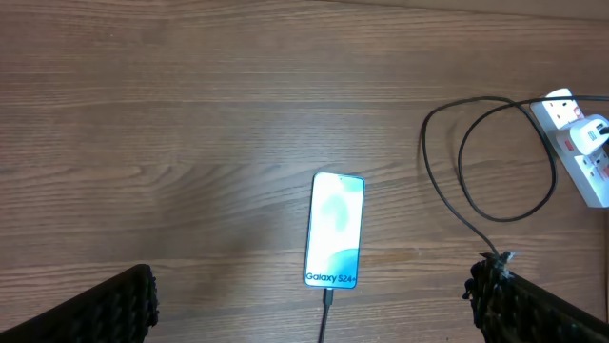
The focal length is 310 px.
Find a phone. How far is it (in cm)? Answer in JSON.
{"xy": [337, 199], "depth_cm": 44.5}
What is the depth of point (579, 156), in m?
0.500
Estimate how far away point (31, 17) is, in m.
0.411
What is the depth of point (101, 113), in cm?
41.2
